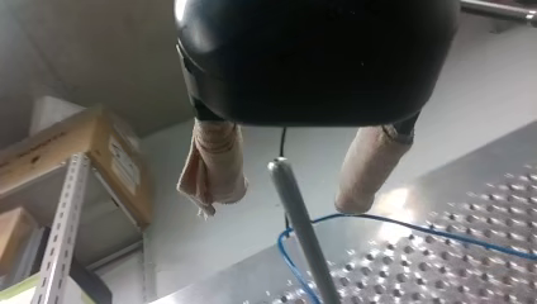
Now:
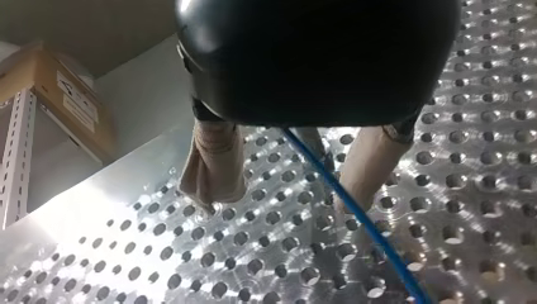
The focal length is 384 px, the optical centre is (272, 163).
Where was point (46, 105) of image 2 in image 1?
[96, 168]
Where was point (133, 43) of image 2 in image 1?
[180, 110]
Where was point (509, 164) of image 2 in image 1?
out of view
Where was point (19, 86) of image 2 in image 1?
[76, 148]
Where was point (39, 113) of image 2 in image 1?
[90, 175]
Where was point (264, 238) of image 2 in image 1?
out of view
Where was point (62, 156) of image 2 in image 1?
[102, 214]
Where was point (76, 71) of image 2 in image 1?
[126, 134]
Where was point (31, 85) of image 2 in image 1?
[87, 149]
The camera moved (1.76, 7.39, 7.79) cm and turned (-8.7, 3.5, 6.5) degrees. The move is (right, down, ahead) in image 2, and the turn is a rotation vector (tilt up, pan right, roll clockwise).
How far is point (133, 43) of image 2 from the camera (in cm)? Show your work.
In image 1: (180, 110)
Lens distortion: small
Corrected for the turn = (180, 110) rotated by (8.7, -3.5, -6.5) degrees = (142, 60)
Disparity in y = 60 - 43 = 17 px
Pixels from centre = 60 - 163 = -103 px
Depth = (focal length × move down - pixels from centre × move ahead) / disparity = (384 × 7.39 - (-103) × 7.79) / 17 = (2837.76 - (-802.37)) / 17 = 3640.13 / 17 = 214.1 cm
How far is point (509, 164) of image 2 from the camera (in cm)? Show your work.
In image 1: out of view, so can't triangulate
Depth by eye ≈ 17.3 cm
